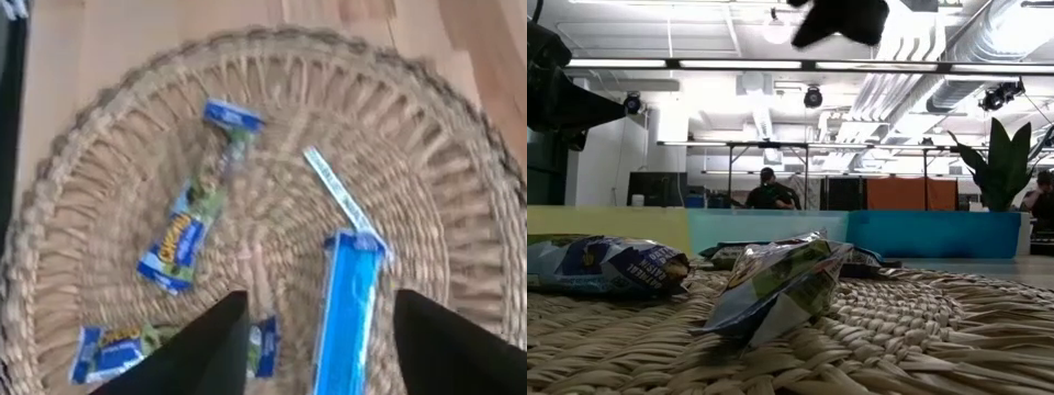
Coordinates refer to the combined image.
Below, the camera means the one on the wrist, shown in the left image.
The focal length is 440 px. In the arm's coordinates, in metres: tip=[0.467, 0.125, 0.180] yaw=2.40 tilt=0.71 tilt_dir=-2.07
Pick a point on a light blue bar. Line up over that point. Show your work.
Light blue bar: at (343, 342)
Where the gripper would land: (356, 349)
Gap right in the picture ~ -0.007 m
Gap up in the picture ~ 0.005 m
Picture right, in the arm's axes = (cos(yaw), sin(yaw)) = (cos(2.40), sin(2.40)) = (-0.737, 0.675)
Picture up, in the arm's axes = (-sin(yaw), cos(yaw)) = (-0.675, -0.737)
Move = gap right * picture right + gap up * picture up = -0.007 * (-0.737, 0.675) + 0.005 * (-0.675, -0.737) = (0.002, -0.008) m
New position = tip + move = (0.467, 0.125) + (0.002, -0.008) = (0.469, 0.117) m
Distance to move = sqrt(0.002**2 + (-0.008)**2) = 0.008 m
Lined up before the move (within 0.02 m)? 0.008 < 0.02, so yes
